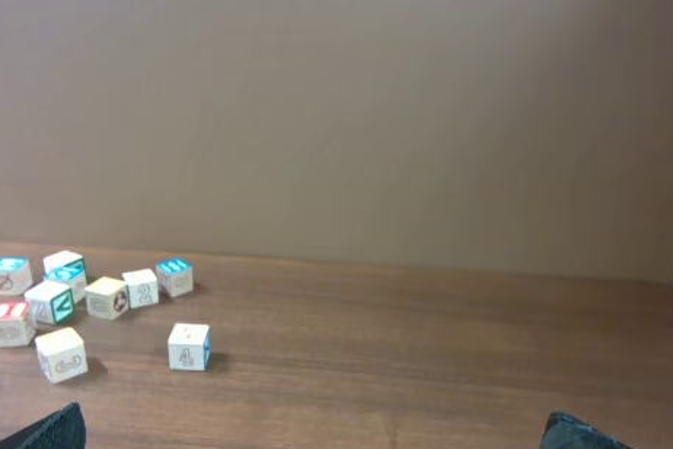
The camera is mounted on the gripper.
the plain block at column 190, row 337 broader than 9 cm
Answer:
No
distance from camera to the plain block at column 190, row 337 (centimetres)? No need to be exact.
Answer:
40
